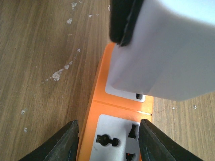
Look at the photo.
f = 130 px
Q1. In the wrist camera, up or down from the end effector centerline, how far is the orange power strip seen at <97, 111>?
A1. In the wrist camera image, the vertical offset of the orange power strip seen at <97, 111> from the gripper's pointing line is 1.3 centimetres up.

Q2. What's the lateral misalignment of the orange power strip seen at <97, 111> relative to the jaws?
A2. The arm's lateral step to align the jaws with the orange power strip seen at <97, 111> is 0.7 centimetres to the left.

